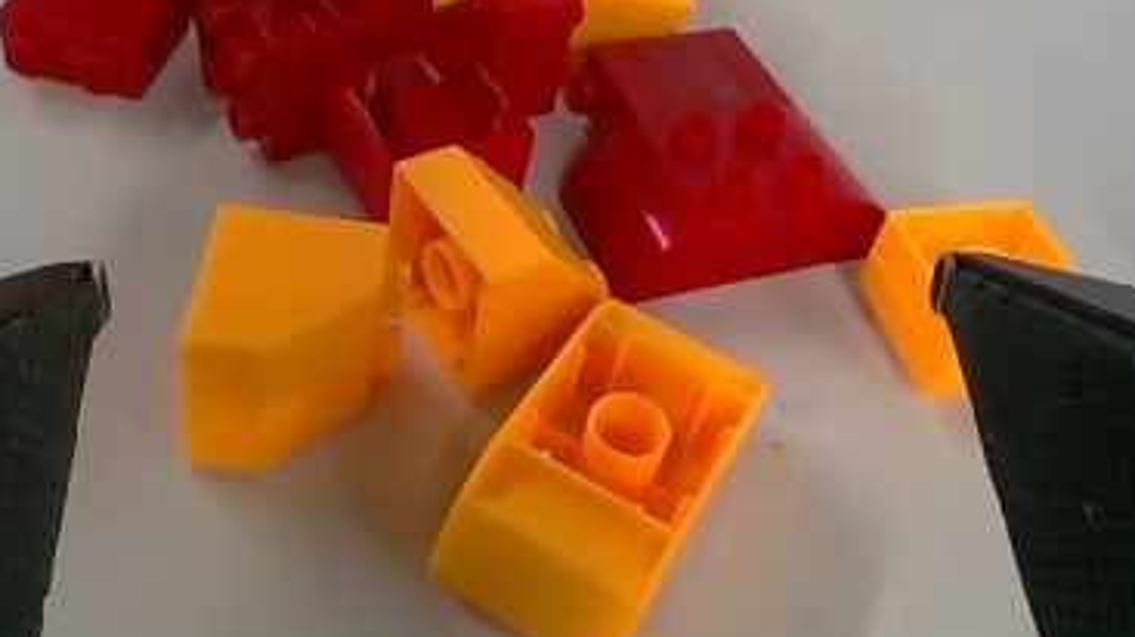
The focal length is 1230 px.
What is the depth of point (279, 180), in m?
0.235
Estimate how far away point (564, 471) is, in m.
0.171
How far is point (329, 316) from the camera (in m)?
0.177
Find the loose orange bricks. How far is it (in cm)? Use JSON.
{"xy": [595, 483], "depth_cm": 18.0}
